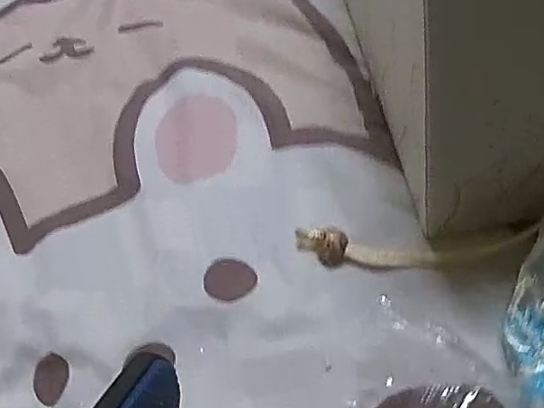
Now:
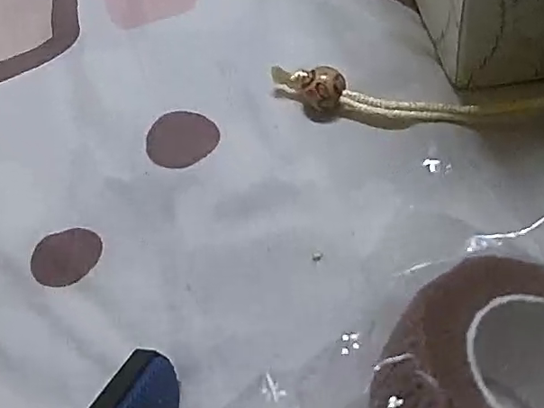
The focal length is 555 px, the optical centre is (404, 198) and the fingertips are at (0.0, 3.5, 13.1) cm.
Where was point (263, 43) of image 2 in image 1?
[285, 204]
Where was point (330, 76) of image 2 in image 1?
[336, 236]
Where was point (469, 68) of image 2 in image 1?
[436, 225]
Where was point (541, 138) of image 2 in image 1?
[490, 274]
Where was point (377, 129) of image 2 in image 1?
[371, 272]
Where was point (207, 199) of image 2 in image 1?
[249, 324]
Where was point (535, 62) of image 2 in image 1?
[489, 214]
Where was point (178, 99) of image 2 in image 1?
[225, 248]
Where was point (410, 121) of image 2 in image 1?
[394, 266]
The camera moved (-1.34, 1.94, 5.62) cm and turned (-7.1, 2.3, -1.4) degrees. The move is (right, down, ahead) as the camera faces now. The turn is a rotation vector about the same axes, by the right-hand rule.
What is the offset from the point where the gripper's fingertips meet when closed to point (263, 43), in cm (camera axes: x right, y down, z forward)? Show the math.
Same point in image 1: (285, 204)
Lens distortion: too large to triangulate
Depth by eye ≈ 15.6 cm
Right of the camera ≈ -4.2 cm
Down from the camera ≈ -4.6 cm
From the fingertips = (right, down, depth) − fingertips = (-4.2, -4.6, 15.6) − (0.0, 3.5, 13.1) = (-4.2, -8.1, 2.5) cm
If I closed now, would that point be between the fingertips? no
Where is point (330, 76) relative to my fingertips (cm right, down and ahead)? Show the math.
Same point in image 1: (336, 236)
Lens distortion: small
Corrected for the turn = (336, 236) rotated by (7.1, -2.3, 1.4) degrees = (313, 165)
Parallax in y = 165 − 76 = 89 px
Pixels from centre = 165 − 198 = -33 px
Depth = (focal length × move down − pixels from centre × move ahead) ÷ parallax = (555 × 1.94 − (-33) × 5.62) ÷ 89 = (1076.7 − (-185.46)) ÷ 89 = 1262.16 ÷ 89 = 14.2 cm
Right of the camera = (x − centre x) × depth ÷ focal length = (330 − 404) × 14.2 ÷ 555 = -1.9 cm
Down from the camera = (y − centre y) × depth ÷ focal length = (76 − 198) × 14.2 ÷ 555 = -3.1 cm
From the fingertips = (right, down, depth) − fingertips = (-1.9, -3.1, 14.2) − (0.0, 3.5, 13.1) = (-1.9, -6.6, 1.1) cm
If I closed now, would that point be between the fingertips? no
